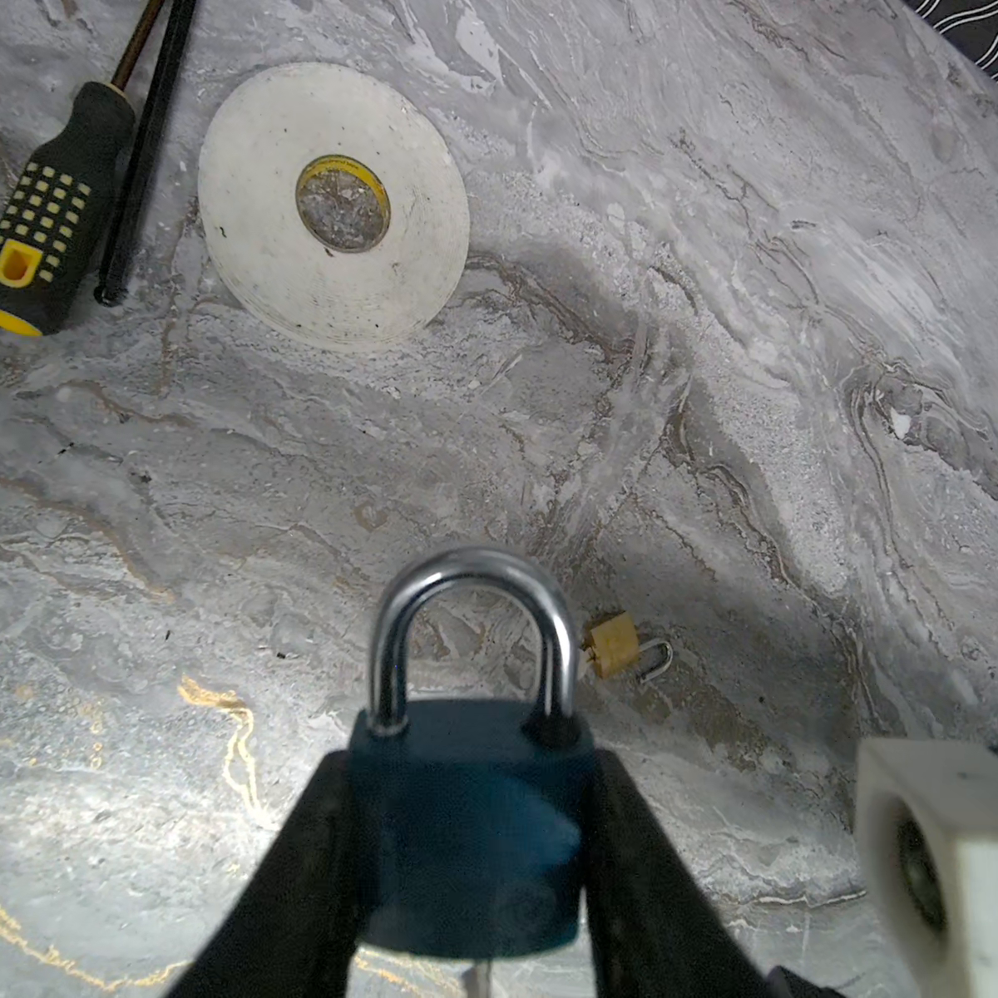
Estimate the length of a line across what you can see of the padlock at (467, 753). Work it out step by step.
Actual span ≈ 3.6 cm
Opposite edges: (350, 753), (593, 753)
Span in the image = 593 - 350 = 243 px
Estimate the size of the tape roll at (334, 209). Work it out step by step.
Actual span ≈ 12.0 cm
Opposite edges: (333, 65), (333, 348)
Span in the image = 348 - 65 = 283 px
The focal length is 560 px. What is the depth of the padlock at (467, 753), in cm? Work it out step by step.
Distance = focal length · actual span / span in the image = 560 · 3.6 / 243 = 8.3 cm
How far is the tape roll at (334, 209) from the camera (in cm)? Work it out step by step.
Distance = focal length · actual span / span in the image = 560 · 12.0 / 283 = 23.7 cm
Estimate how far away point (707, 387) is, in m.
0.33
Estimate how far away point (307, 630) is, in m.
0.24
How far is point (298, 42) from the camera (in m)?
0.26
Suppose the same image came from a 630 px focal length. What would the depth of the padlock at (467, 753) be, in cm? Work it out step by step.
Distance = focal length · actual span / span in the image = 630 · 3.6 / 243 = 9.3 cm
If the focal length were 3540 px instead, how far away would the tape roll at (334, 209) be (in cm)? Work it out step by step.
Distance = focal length · actual span / span in the image = 3540 · 12.0 / 283 = 150.1 cm
